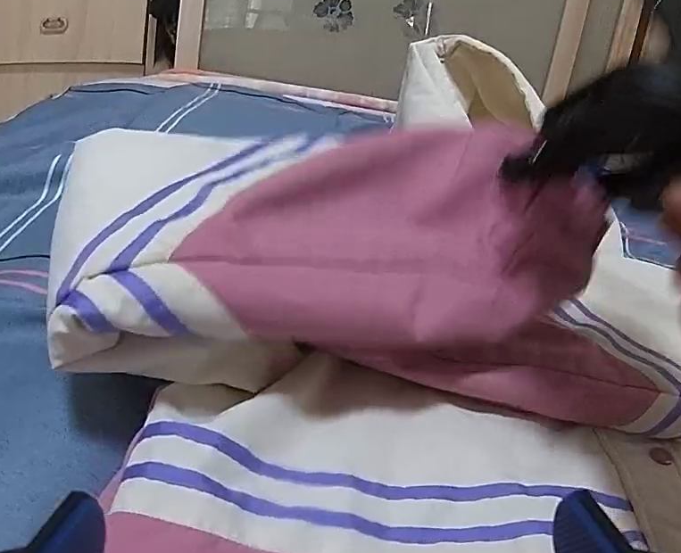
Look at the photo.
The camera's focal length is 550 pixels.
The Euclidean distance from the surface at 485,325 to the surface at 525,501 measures 3.3 inches.
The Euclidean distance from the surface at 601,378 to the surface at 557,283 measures 3.0 inches.
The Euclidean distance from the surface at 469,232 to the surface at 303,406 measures 4.4 inches.
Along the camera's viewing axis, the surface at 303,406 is 9.5 inches out.
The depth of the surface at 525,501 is 8.5 inches.
